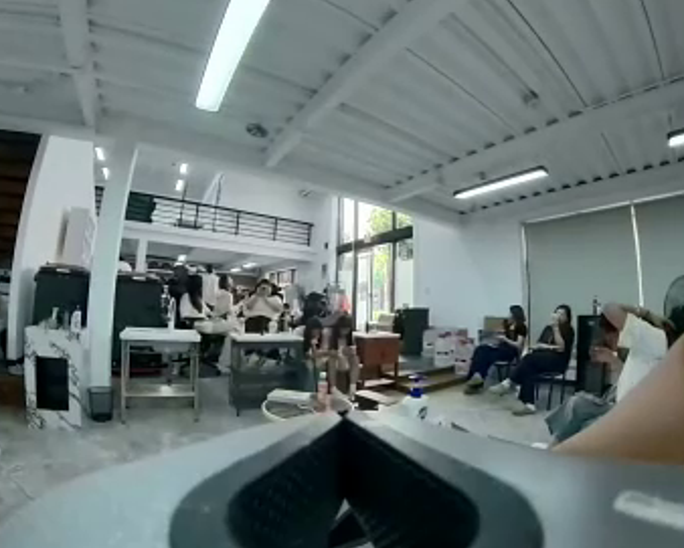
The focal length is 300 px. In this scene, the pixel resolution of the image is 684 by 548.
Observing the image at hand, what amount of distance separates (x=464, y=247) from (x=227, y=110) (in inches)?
168.00

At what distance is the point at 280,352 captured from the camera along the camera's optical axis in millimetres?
3516

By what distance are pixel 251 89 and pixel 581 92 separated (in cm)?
284.1

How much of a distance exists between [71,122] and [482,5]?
3646 mm

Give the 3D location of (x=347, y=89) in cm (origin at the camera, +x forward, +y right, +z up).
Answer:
(209.2, 4.4, 139.1)

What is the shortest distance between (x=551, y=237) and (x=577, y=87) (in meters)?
2.87

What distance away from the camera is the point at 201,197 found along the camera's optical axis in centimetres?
576.9

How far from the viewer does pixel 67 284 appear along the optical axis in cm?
233.5

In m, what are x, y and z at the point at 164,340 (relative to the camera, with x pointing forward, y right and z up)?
(2.507, -1.603, -0.615)

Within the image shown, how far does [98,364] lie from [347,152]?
3440 mm

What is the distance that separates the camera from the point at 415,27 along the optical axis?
4.808 feet

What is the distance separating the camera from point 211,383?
3.69 meters

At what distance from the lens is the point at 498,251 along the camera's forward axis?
475.3 cm

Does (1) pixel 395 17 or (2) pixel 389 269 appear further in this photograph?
(2) pixel 389 269

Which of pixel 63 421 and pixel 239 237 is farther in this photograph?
pixel 239 237

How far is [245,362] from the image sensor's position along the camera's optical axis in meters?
3.33

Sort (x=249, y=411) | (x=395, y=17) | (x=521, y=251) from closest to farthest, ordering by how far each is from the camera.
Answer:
(x=395, y=17) → (x=249, y=411) → (x=521, y=251)

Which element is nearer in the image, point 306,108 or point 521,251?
point 306,108

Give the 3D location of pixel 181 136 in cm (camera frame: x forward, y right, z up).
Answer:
(285.6, -171.3, 147.2)

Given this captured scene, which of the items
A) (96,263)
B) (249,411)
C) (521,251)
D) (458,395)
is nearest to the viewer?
(96,263)

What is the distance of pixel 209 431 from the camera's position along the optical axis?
91.70 inches

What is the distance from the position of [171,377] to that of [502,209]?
5.26 m

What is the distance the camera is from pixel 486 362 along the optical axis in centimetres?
389.8
